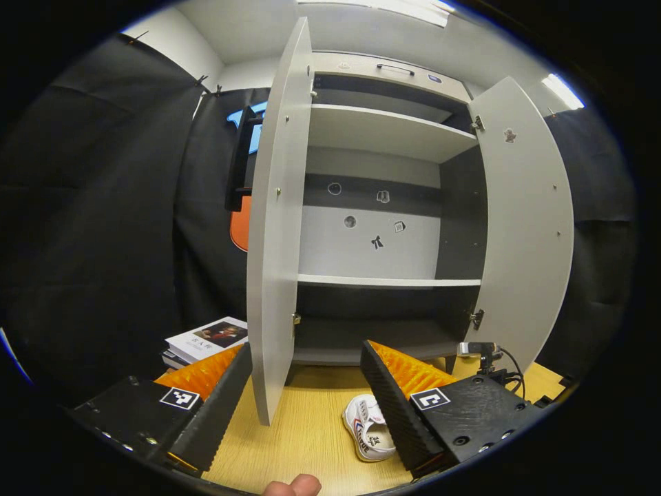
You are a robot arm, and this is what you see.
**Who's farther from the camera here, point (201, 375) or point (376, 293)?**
Farther: point (376, 293)

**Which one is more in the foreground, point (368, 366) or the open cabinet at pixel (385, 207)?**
Pretty sure it's point (368, 366).

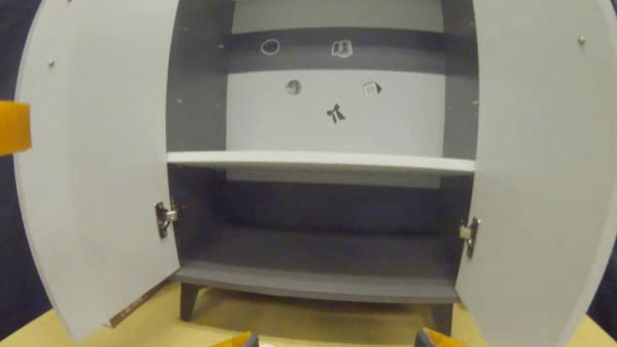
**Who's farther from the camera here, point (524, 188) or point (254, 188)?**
Farther: point (254, 188)

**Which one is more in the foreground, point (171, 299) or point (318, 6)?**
Pretty sure it's point (171, 299).

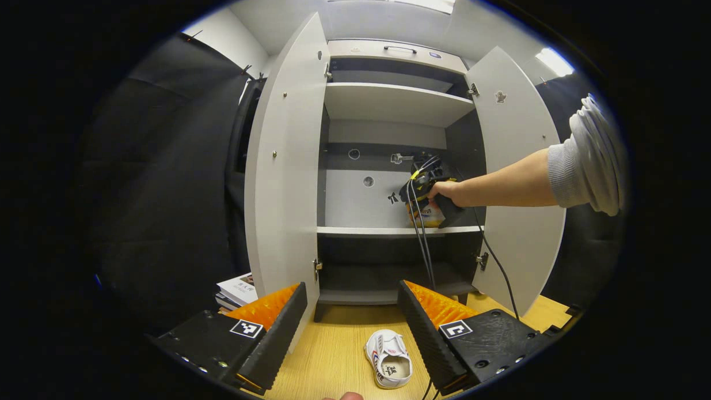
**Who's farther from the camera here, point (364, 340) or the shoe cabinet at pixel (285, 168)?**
Farther: point (364, 340)

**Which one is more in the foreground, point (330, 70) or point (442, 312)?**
Pretty sure it's point (442, 312).

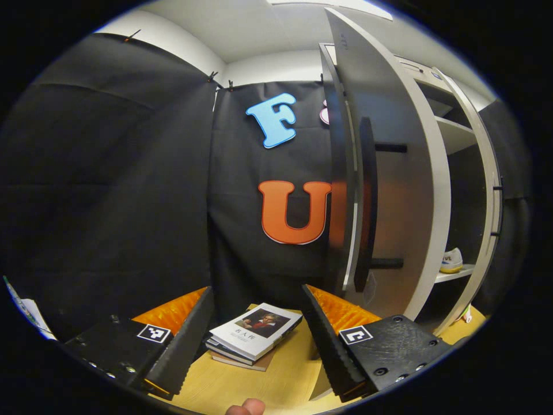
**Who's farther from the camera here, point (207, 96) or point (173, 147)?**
Farther: point (207, 96)

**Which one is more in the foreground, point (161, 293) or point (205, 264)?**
Pretty sure it's point (161, 293).

